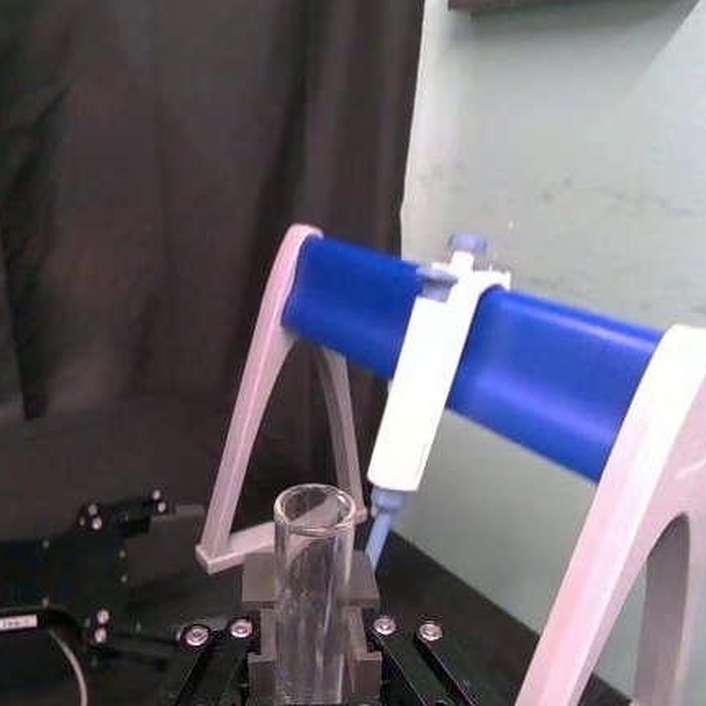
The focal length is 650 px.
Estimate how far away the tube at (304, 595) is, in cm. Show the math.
Physical size ~ 1.4 cm
Edges: (276, 595), (341, 596)
Apparent size = sqrt((341 - 276)**2 + (596 - 595)**2) = 65 px
Depth = focal length * physical size / apparent size = 650 * 1.4 / 65 = 14.0 cm
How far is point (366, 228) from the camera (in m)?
0.830
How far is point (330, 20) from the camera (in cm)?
73.7
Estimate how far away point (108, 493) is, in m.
0.635
